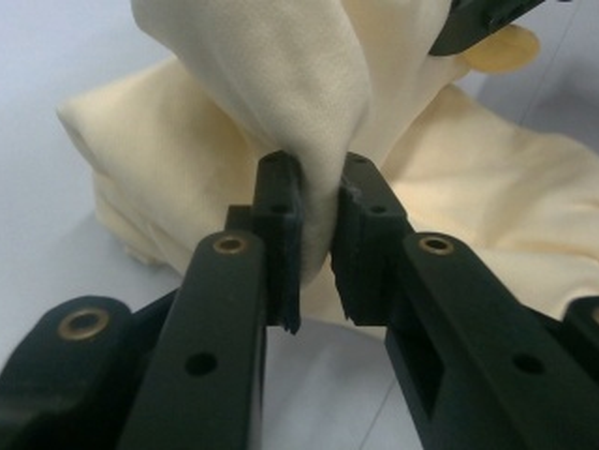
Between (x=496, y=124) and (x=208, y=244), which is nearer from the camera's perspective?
(x=208, y=244)

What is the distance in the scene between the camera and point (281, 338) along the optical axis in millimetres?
142

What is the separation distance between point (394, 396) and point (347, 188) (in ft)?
0.279

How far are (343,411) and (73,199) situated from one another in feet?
0.411

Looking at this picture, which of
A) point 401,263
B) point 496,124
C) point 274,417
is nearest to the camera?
point 401,263

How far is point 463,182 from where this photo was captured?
17.0 centimetres

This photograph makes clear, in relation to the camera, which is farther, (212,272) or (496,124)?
(496,124)

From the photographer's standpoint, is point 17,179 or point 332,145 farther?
point 17,179

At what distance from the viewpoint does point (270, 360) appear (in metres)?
0.138

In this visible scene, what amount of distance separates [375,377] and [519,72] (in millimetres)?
202

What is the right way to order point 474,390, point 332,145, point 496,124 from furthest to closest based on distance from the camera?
point 496,124 > point 332,145 > point 474,390

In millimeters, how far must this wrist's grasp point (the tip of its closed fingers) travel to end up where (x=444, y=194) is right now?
78

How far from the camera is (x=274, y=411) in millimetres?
130

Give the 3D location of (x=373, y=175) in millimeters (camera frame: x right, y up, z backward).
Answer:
(18, 12, -99)

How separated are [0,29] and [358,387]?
0.742 ft

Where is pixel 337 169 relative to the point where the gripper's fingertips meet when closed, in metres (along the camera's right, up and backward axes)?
(0.004, 0.015, 0.013)

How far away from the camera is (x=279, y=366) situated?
0.137m

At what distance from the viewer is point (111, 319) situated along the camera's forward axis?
0.059 meters

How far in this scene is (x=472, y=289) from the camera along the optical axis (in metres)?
0.063

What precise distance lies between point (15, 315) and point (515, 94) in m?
0.258

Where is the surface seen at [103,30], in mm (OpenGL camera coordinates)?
(-99, 98, -199)

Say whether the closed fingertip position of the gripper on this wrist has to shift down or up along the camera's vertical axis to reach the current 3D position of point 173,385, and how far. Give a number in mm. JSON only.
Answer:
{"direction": "down", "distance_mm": 17}

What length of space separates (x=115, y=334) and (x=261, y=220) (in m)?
0.033

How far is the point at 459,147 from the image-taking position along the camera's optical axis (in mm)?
180

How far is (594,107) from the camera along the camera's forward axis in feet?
0.781

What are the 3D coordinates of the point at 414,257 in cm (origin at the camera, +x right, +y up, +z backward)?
(2.0, -0.6, -7.1)

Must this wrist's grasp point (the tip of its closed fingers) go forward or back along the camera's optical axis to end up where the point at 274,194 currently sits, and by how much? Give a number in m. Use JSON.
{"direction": "back", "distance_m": 0.028}
